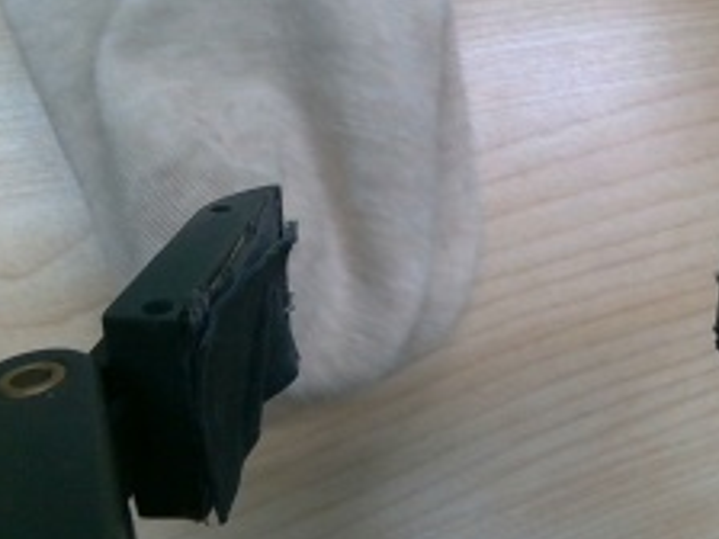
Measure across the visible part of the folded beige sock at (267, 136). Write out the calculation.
Physical size ~ 8.6 cm
Edge pixels: (67, 157), (466, 117)
Size in pixels = sqrt((466 - 67)**2 + (157 - 117)**2) = 401 px
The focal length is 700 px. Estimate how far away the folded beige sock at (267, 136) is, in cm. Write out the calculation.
Distance = focal length * physical size / size in pixels = 700 * 8.6 / 401 = 15.0 cm
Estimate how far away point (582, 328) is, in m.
0.164
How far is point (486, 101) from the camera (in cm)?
16.5
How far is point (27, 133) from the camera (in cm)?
14.0
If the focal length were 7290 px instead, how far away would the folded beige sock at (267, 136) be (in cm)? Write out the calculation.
Distance = focal length * physical size / size in pixels = 7290 * 8.6 / 401 = 156.3 cm
